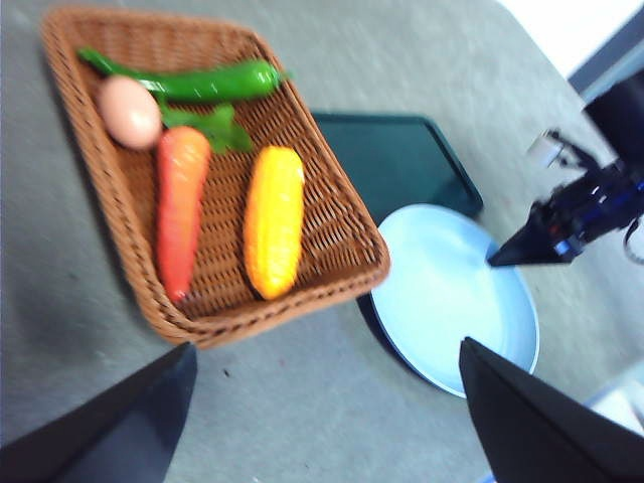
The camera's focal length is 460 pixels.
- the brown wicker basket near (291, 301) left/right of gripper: Left
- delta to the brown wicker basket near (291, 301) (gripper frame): Left: 2.7 cm, down: 7.6 cm, forward: 17.2 cm
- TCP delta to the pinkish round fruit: Left: 15.2 cm, up: 4.3 cm, forward: 25.3 cm
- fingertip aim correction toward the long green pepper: Left: 12.2 cm, up: 6.2 cm
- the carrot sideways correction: Left: 10.9 cm
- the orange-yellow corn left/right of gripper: Left
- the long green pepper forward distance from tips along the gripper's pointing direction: 32.1 cm
